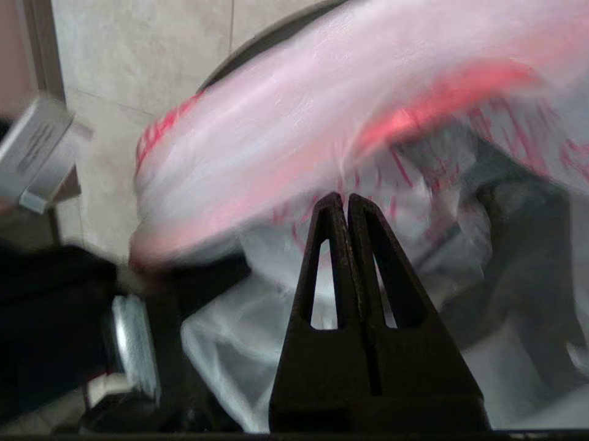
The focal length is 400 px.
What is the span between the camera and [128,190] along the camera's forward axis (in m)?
0.649

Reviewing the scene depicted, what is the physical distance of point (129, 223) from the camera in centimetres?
68.2

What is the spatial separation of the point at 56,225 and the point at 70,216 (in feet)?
0.206

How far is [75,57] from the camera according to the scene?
57.8 centimetres

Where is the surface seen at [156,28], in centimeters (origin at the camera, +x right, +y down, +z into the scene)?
(-17.2, -24.0, 49.5)

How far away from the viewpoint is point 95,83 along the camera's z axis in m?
0.581

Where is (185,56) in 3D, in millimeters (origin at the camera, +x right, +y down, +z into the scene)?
(-133, -202, 489)

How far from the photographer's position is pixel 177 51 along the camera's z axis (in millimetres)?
493

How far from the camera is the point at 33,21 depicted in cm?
55.2

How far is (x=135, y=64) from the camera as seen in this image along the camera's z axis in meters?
0.533

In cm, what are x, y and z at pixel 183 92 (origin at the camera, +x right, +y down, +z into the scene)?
(-14.2, -16.5, 51.1)

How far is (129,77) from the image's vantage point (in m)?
0.546

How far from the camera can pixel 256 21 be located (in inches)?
16.69

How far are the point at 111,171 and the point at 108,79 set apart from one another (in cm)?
14.7
